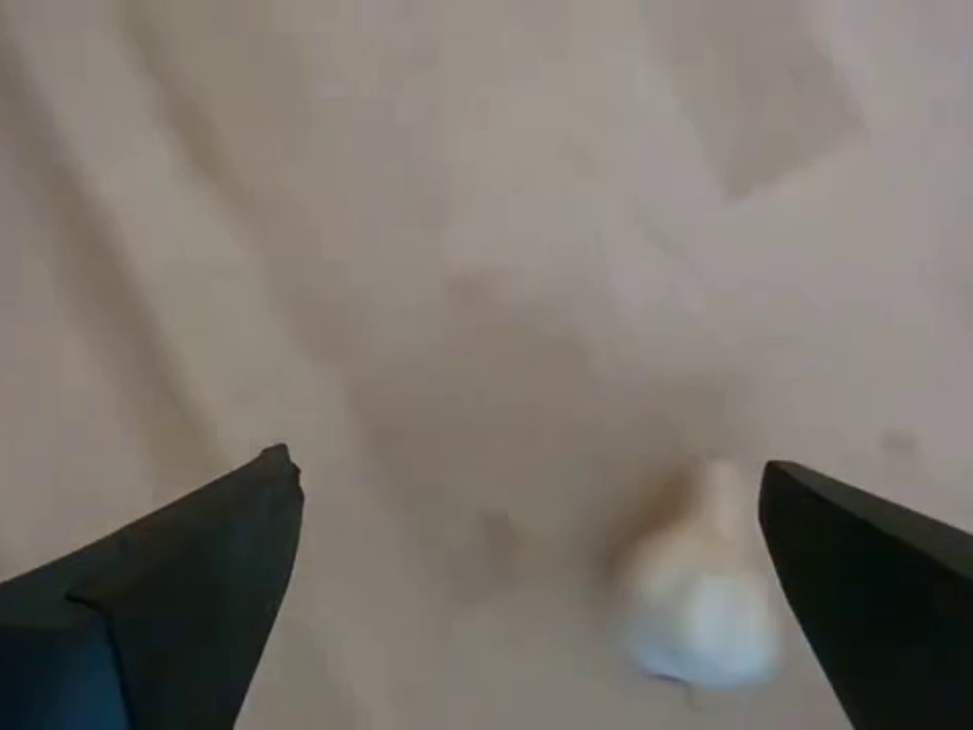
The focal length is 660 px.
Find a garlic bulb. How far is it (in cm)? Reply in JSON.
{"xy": [700, 595], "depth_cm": 17.6}
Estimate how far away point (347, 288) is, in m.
0.221
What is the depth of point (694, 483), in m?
0.211
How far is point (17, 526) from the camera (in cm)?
23.8
